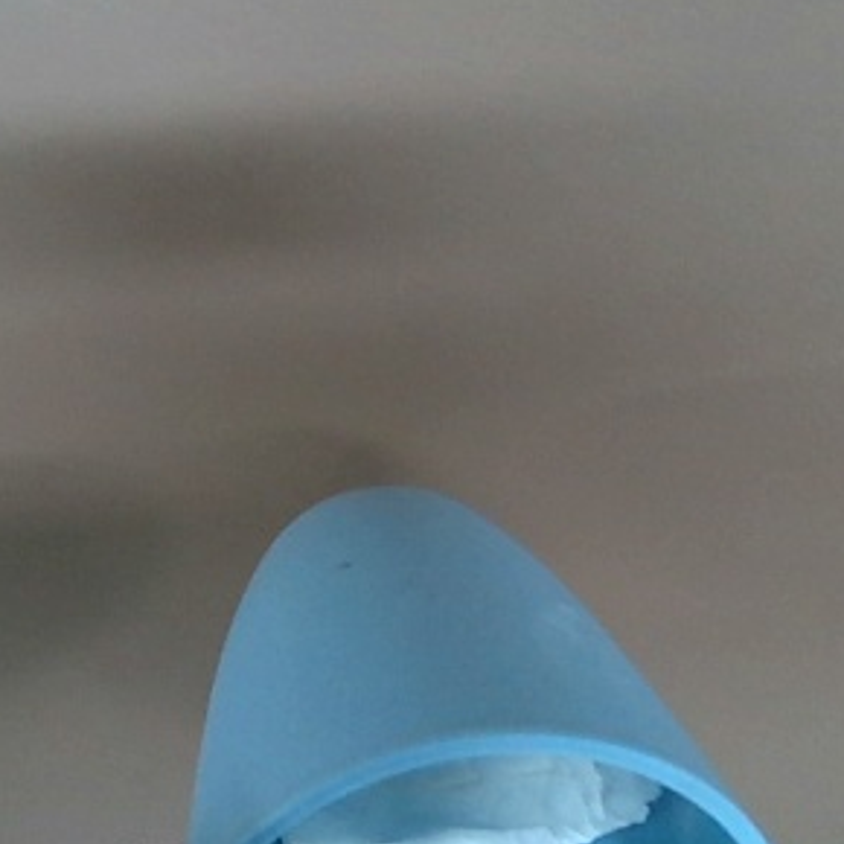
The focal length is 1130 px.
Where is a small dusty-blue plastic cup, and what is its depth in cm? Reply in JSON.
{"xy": [405, 638], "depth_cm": 16.5}
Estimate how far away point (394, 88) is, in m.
0.275
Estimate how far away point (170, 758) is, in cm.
34.5
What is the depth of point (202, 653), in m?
0.332
